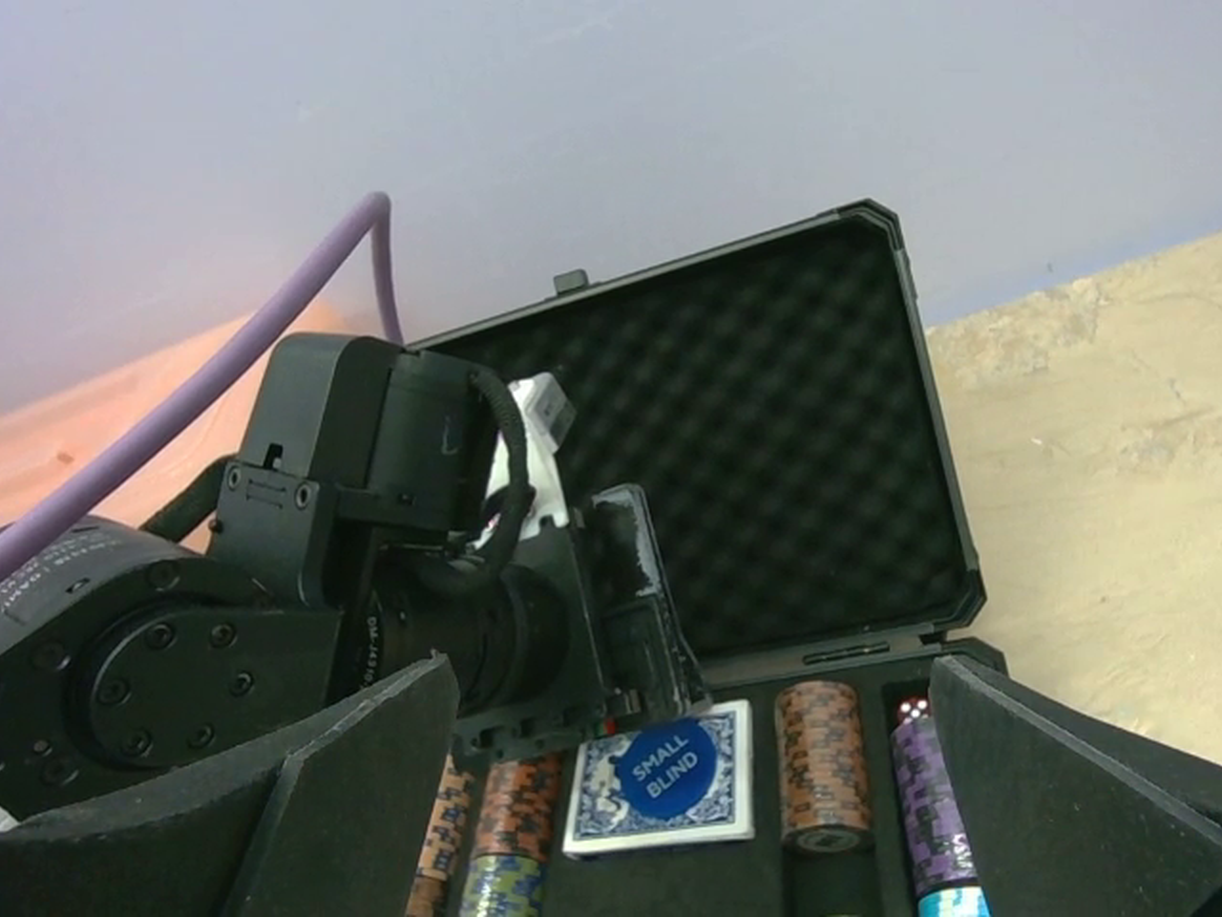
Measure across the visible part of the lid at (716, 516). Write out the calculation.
True span ≈ 20.6 cm
Edges: (656, 268), (750, 652)
Span in pixels = √((750 - 656)² + (652 - 268)²) = 395 px
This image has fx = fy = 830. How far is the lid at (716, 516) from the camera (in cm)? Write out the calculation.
Distance = focal length · true span / span in pixels = 830 · 20.6 / 395 = 43.3 cm
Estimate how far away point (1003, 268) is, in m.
0.61
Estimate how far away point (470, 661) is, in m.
0.28
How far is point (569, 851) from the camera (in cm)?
38.1
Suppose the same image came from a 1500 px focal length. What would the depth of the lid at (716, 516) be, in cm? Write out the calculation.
Distance = focal length · true span / span in pixels = 1500 · 20.6 / 395 = 78.2 cm
